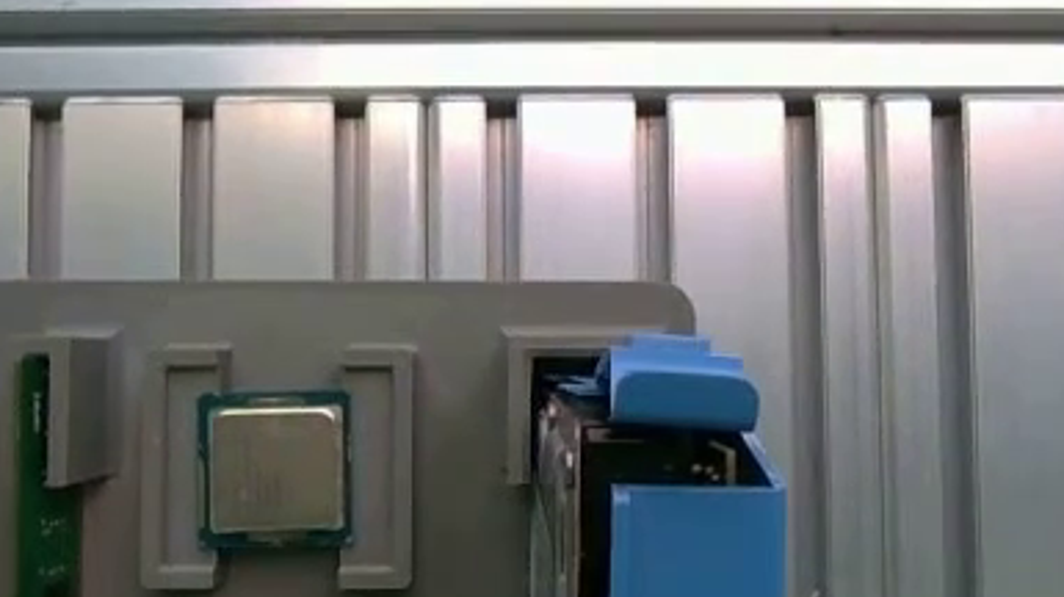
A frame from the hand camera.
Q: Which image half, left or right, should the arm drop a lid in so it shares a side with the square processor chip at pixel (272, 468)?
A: Left.
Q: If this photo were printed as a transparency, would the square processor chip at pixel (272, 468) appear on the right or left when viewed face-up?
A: Left.
